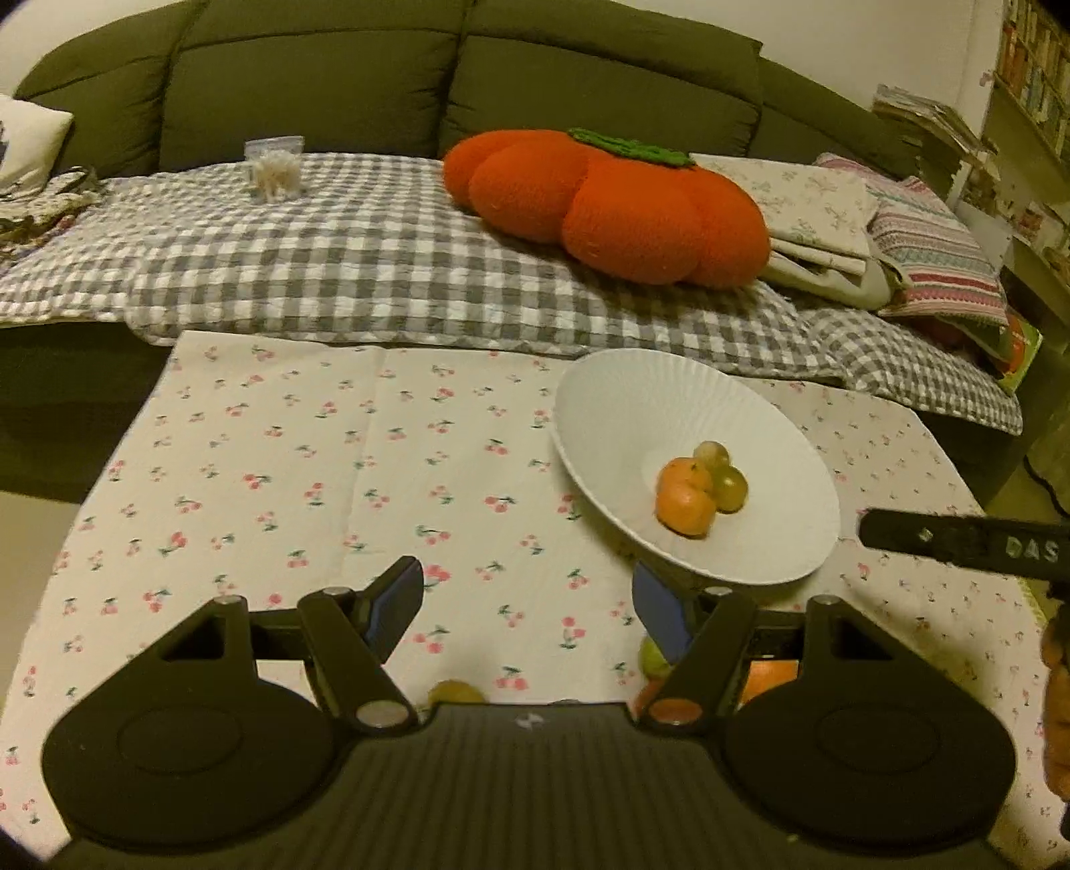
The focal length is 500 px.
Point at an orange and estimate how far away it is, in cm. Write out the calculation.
Pixel: (685, 508)
Opposite edges: (674, 531), (693, 487)
Apparent size = √((693 − 674)² + (531 − 487)²) = 48 px
Physical size ≈ 2.7 cm
Distance = focal length × physical size / apparent size = 500 × 2.7 / 48 = 28.1 cm
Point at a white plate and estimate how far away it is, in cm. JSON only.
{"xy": [629, 409], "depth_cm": 35.2}
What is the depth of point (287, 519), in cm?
25.6
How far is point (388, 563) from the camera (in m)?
0.25
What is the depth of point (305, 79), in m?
0.63
